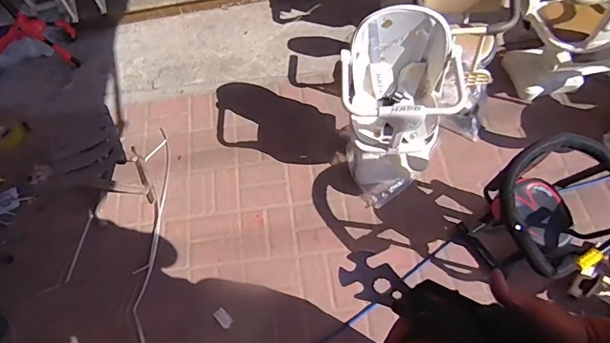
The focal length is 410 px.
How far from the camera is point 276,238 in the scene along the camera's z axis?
1.509 meters

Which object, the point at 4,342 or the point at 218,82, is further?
the point at 218,82

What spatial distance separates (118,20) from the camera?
75.68 inches

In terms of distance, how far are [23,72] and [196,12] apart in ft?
2.913

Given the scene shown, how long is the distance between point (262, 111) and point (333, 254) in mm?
681

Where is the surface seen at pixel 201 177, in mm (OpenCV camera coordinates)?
(-431, 26, 1637)

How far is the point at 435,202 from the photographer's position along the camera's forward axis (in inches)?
60.32

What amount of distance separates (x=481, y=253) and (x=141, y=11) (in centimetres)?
181.9

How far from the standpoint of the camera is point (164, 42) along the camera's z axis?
1917mm

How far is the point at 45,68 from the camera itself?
184.3 centimetres

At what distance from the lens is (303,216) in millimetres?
1534

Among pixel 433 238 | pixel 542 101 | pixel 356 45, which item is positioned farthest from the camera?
pixel 542 101

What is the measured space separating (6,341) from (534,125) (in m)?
2.113

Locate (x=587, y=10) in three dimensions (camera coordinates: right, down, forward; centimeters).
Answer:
(89.2, -51.3, 140.0)

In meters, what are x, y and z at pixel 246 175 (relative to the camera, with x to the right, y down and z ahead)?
(-0.241, 0.014, 1.629)

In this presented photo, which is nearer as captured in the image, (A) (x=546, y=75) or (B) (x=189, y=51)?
(A) (x=546, y=75)

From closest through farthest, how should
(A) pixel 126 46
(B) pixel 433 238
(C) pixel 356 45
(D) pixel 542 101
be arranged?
(C) pixel 356 45 → (B) pixel 433 238 → (D) pixel 542 101 → (A) pixel 126 46

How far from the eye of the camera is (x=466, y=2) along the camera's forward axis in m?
1.471

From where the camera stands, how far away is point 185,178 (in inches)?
64.34

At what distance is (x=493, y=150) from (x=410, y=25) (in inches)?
25.69

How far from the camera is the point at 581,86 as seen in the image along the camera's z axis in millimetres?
1642

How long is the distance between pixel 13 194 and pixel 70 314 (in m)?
0.592
